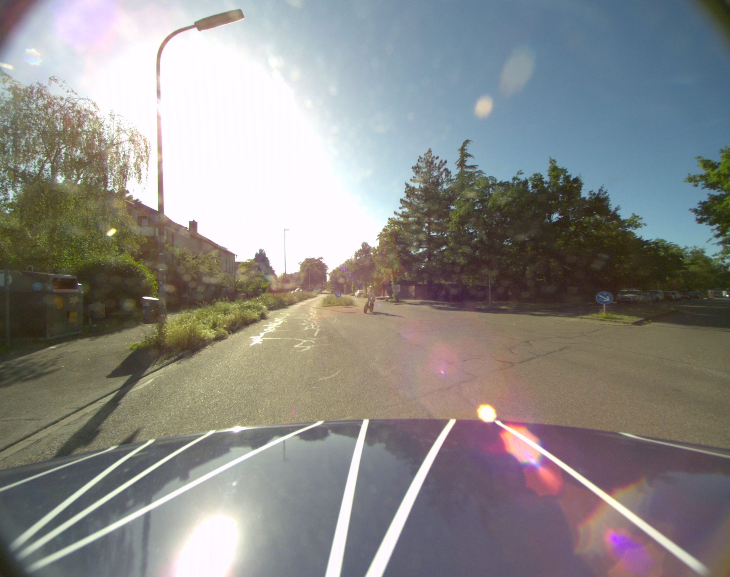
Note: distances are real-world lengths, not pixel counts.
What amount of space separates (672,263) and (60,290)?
72535 mm

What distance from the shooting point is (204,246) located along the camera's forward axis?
96.9 ft

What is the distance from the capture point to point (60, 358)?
5.58 meters

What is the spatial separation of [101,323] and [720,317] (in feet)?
108

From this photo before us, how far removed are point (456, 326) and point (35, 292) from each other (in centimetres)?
1294

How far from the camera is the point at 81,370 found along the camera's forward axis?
4985mm

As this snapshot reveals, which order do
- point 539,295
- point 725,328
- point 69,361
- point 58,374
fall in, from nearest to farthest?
point 58,374 < point 69,361 < point 725,328 < point 539,295

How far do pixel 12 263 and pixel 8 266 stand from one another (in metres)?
0.15

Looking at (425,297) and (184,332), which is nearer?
(184,332)

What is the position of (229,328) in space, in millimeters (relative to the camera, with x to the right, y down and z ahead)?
(-5026, 1368, 9405)

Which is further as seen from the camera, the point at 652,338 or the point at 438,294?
the point at 438,294

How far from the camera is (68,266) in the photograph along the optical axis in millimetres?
9817

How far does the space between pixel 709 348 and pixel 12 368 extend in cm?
1680

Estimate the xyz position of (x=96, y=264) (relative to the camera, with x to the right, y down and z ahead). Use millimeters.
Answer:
(-10736, -1077, 10188)

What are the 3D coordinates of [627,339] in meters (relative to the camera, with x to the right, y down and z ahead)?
(8.69, 1.60, 8.52)

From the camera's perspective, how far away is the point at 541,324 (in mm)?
11843

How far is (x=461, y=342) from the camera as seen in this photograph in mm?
7806

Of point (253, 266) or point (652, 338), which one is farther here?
point (253, 266)

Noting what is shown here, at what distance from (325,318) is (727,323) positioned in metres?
21.0

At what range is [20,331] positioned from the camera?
6.16 m

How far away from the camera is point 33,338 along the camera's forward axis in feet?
20.4

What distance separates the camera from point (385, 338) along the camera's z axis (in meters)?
8.37

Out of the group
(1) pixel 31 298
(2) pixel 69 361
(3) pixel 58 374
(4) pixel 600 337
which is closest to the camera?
(3) pixel 58 374
